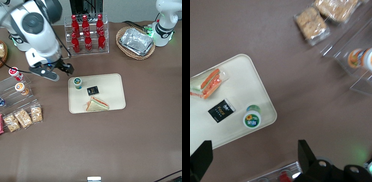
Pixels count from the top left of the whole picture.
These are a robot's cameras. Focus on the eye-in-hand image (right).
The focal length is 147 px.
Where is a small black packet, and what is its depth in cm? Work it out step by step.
Location: (221, 110)
Edge pixels: (212, 117), (229, 105)
Size in pixels = √((229 − 212)² + (117 − 105)²) = 21 px
Actual size ≈ 7.1 cm
Distance = focal length × actual size ÷ size in pixels = 147 × 7.1 ÷ 21 = 49.7 cm
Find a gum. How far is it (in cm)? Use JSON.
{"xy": [252, 119], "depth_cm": 44.2}
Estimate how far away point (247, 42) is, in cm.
47.4
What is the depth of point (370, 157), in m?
0.581
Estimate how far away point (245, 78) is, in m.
0.497
